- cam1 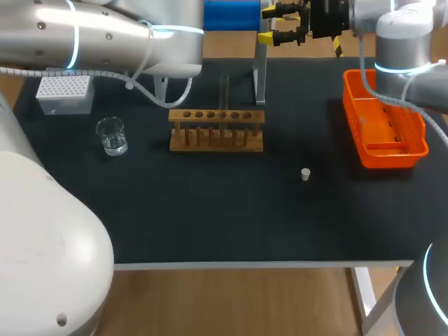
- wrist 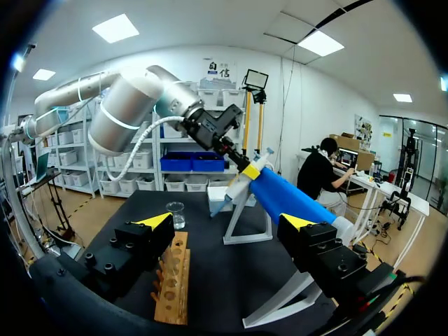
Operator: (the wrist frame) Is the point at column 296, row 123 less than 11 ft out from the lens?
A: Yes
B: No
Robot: A: Yes
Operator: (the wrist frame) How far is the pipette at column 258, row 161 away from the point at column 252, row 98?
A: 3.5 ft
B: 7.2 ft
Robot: B: 7.2 ft
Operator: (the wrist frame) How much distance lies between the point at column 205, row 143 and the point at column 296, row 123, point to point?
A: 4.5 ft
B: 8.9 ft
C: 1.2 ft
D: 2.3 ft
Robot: B: 8.9 ft
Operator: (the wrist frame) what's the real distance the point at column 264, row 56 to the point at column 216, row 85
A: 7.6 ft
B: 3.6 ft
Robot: B: 3.6 ft
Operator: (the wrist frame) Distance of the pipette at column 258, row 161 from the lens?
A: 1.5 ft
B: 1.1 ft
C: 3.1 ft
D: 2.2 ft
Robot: B: 1.1 ft
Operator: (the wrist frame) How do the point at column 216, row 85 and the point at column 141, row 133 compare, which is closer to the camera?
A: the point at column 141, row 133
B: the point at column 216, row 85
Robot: A: the point at column 141, row 133
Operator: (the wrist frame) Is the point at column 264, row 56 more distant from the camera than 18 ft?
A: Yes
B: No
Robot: B: No
